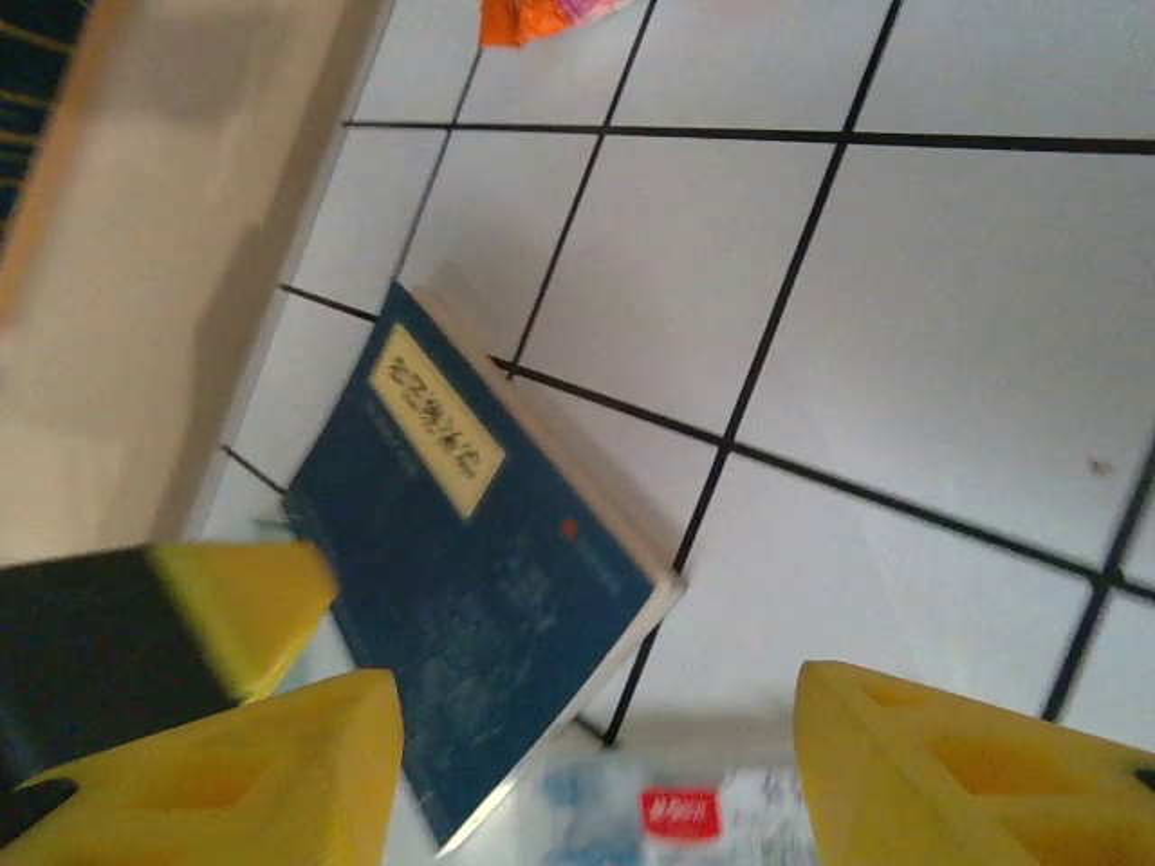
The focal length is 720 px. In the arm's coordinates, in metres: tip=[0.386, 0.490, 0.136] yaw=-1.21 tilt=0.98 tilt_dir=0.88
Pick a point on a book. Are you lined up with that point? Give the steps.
Book: at (479, 605)
Spot straight below the gripper: (864, 694)
Offset right in the image: about -0.124 m
Offset up in the image: about 0.032 m
Image right, in the arm's axes = (cos(yaw), sin(yaw)) = (cos(-1.21), sin(-1.21)) = (0.353, -0.936)
Image up, in the arm's axes = (-sin(yaw), cos(yaw)) = (0.936, 0.353)
Move = offset right * image right + offset up * image up = -0.124 * (0.353, -0.936) + 0.032 * (0.936, 0.353) = (-0.014, 0.127) m
New position = tip + move = (0.386, 0.490) + (-0.014, 0.127) = (0.372, 0.617) m
Distance to move = sqrt((-0.014)^2 + 0.127^2) = 0.128 m
Lined up (within 0.02 m)? 0.128 >= 0.02, so no
